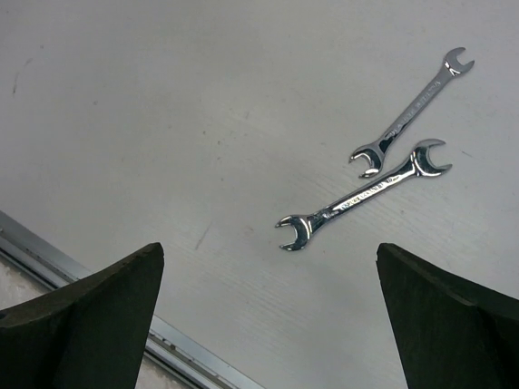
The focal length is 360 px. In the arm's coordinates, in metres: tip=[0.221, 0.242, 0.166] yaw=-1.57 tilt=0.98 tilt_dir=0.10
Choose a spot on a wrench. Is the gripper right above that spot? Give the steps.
Wrench: pixel (374, 150)
Where the gripper would land: (297, 250)
Offset right in the picture: about 0.071 m
Offset up in the picture: about 0.089 m
Picture right, in the arm's axes = (cos(yaw), sin(yaw)) = (cos(-1.57), sin(-1.57)) = (0.001, -1.000)
Picture up, in the arm's axes = (-sin(yaw), cos(yaw)) = (1.000, 0.001)
Move = offset right * picture right + offset up * picture up = 0.071 * (0.001, -1.000) + 0.089 * (1.000, 0.001) = (0.089, -0.071) m
Target = tip + move = (0.221, 0.242) + (0.089, -0.071) = (0.310, 0.171) m
Distance to move = sqrt(0.089^2 + (-0.071)^2) = 0.114 m
Lined up (within 0.02 m)? 0.114 >= 0.02, so no
